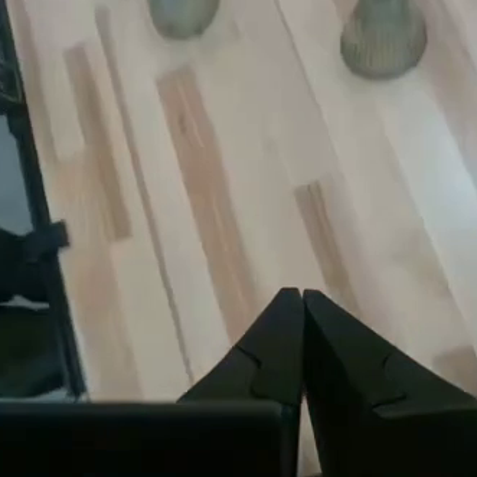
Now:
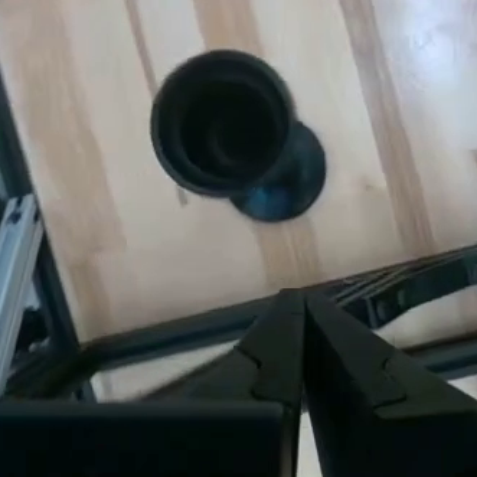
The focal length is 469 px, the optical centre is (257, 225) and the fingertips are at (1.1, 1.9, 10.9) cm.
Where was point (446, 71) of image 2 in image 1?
[401, 294]
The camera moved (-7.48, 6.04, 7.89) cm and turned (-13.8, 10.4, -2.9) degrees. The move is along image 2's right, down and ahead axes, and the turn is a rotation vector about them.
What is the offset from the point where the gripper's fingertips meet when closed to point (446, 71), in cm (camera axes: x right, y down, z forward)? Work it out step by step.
In image 1: (401, 294)
Lens distortion: small
Corrected for the turn = (401, 294) rotated by (13.8, -10.4, 2.9) degrees = (310, 184)
Shift in x = 310 − 446 = -136 px
Pixels from centre = 310 − 257 = 53 px
Depth = (focal length × move right − pixels from centre × move ahead) ÷ shift = (469 × (-7.48) − 53 × 7.89) ÷ (-136) = (-3508.12 − 418.17) ÷ (-136) = -3926.29 ÷ (-136) = 28.9 cm
Right of the camera = (x − centre x) × depth ÷ focal length = (446 − 257) × 28.9 ÷ 469 = 11.6 cm
Down from the camera = (y − centre y) × depth ÷ focal length = (71 − 225) × 28.9 ÷ 469 = -9.5 cm
Offset = (right, down, depth) − fingertips = (11.6, -9.5, 28.9) − (1.1, 1.9, 10.9) = (10.5, -11.4, 18.0) cm
Between the fingers? no
